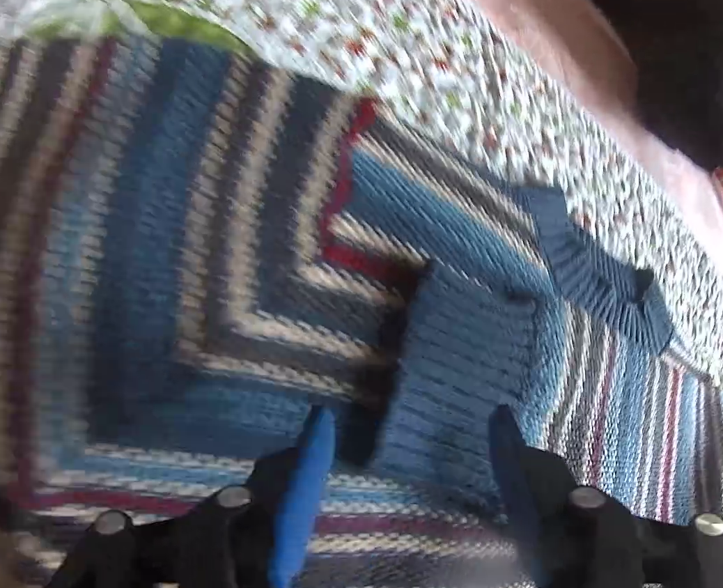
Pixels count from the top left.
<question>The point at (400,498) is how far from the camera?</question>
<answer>156 mm</answer>
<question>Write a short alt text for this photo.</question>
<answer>A striped knit sweater lies on a speckled surface beneath a robot gripper.</answer>
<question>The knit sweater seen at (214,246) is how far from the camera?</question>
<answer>138 mm</answer>
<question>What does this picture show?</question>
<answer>A gripper with blue-tipped fingers is held over a knit sweater striped in blue, cream, grey and dark red, spread out on a speckled surface.</answer>
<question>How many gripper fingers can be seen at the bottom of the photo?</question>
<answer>Two gripper fingers</answer>
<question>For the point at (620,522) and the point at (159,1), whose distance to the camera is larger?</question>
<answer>the point at (159,1)</answer>
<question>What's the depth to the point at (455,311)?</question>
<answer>179 mm</answer>
